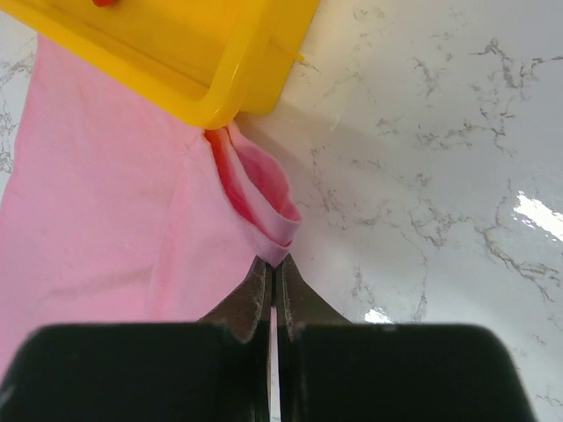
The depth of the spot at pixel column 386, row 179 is 17.5cm.
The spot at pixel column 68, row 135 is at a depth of 30.0cm.
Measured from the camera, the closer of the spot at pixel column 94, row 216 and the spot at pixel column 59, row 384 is the spot at pixel column 59, row 384.
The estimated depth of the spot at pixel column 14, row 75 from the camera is 34.2cm.
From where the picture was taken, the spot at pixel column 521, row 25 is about 14.4cm away.
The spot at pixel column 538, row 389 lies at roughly 14.9cm from the camera.
